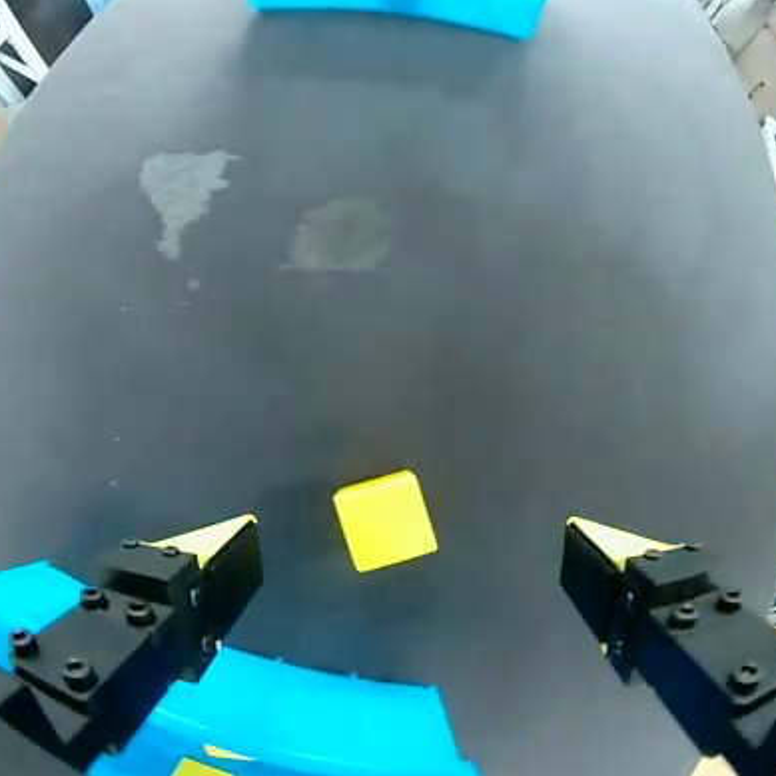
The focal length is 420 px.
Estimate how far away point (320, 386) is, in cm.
17.8
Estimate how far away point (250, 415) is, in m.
0.173
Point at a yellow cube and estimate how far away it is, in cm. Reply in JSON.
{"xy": [386, 519], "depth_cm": 14.2}
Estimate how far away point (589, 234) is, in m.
0.204
